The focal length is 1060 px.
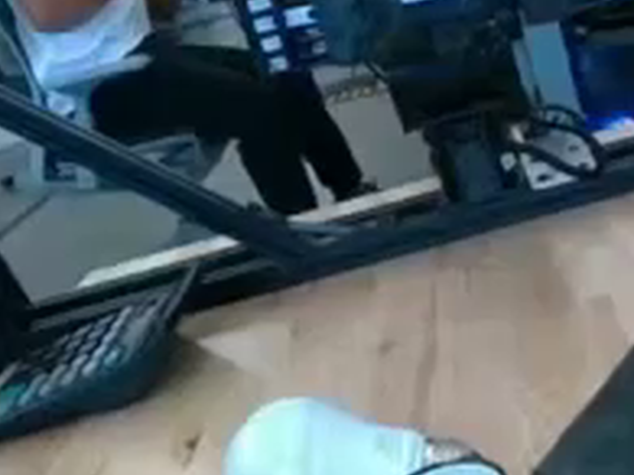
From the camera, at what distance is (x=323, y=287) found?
79.0 cm

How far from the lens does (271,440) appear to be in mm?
449

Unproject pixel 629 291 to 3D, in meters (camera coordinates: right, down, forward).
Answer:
(0.178, 0.031, 0.590)

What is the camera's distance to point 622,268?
62.4 centimetres

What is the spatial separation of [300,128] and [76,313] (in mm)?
1655

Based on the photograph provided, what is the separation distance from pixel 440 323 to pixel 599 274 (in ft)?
0.33

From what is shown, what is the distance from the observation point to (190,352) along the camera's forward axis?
29.55 inches

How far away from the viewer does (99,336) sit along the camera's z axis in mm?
767

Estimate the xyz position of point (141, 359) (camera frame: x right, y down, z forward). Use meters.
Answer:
(-0.102, 0.075, 0.696)

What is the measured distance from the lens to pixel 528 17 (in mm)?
583

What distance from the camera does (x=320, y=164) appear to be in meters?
2.46

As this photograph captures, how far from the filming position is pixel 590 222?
719mm

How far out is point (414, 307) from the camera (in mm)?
683

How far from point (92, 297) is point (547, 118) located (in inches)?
14.90

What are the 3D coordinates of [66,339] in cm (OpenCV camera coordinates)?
(-16.7, 7.1, 80.2)
